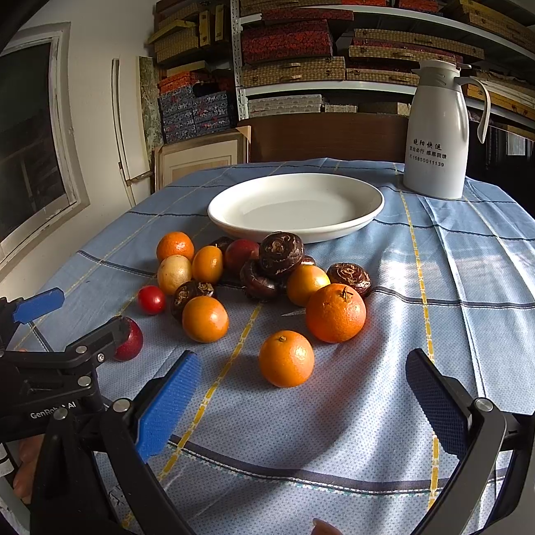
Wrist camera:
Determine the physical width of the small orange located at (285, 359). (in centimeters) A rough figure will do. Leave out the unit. 4
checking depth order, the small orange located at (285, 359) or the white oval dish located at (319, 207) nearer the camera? small orange
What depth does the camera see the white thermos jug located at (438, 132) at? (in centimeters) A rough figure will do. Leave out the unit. 38
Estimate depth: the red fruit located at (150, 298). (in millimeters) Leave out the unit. 213
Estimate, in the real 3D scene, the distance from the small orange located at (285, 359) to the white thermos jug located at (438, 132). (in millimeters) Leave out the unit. 483
